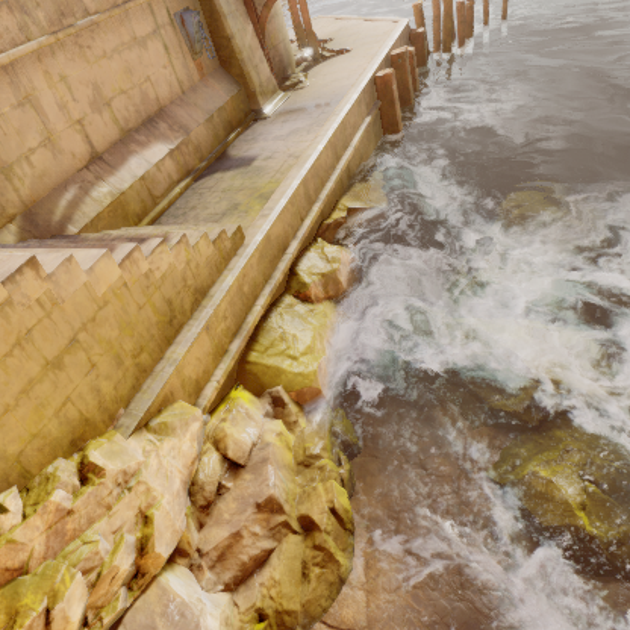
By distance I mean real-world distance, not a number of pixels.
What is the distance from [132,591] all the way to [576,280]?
6910 mm

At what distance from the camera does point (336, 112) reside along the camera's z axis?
31.3 ft

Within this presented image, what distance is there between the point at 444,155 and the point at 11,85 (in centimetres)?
986

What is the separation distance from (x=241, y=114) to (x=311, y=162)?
11.0 ft

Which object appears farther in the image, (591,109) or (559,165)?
(591,109)

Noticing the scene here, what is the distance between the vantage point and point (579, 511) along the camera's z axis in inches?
195

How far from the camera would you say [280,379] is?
20.5 ft

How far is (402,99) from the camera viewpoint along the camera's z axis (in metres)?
12.9

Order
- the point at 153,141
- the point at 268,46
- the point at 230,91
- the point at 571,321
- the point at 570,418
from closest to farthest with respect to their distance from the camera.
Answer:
the point at 570,418 → the point at 571,321 → the point at 153,141 → the point at 230,91 → the point at 268,46

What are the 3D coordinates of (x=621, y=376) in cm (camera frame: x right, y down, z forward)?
(350, 65, 623)

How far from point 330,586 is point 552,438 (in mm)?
2797

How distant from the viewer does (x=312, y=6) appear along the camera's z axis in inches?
1350

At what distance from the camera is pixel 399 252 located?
9.79m

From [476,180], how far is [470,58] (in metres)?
7.73

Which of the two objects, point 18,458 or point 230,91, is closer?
point 18,458

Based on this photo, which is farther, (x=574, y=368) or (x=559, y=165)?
(x=559, y=165)

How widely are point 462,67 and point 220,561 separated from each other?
16.3m

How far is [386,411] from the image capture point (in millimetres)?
6673

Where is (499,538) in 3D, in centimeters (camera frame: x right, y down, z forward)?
(166, 203, 505)

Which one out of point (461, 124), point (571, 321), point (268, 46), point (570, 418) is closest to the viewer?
point (570, 418)

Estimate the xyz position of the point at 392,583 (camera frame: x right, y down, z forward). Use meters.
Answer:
(0.66, 2.38, 4.82)

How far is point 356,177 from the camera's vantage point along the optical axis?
10.4m

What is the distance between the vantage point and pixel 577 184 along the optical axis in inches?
398
